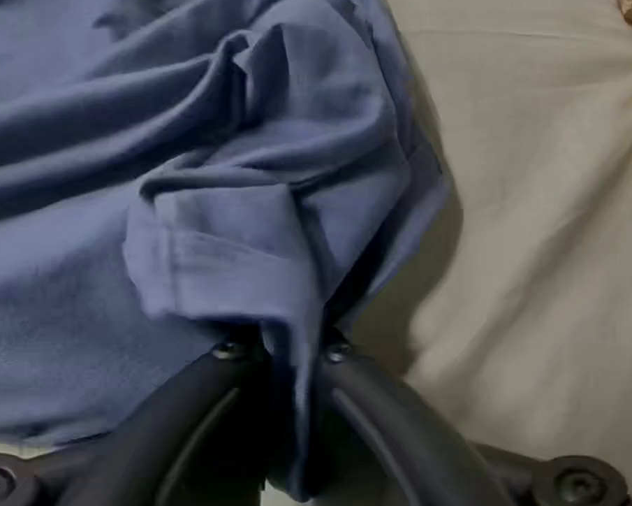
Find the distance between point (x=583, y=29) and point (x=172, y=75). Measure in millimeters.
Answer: 243 mm
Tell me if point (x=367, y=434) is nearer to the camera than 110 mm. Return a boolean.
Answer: true
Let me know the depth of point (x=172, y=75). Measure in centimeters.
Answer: 13.1 cm
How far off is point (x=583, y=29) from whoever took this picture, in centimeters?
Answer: 18.7 cm
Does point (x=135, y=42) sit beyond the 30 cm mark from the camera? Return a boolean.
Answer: false
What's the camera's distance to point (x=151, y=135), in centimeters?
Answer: 13.2 cm
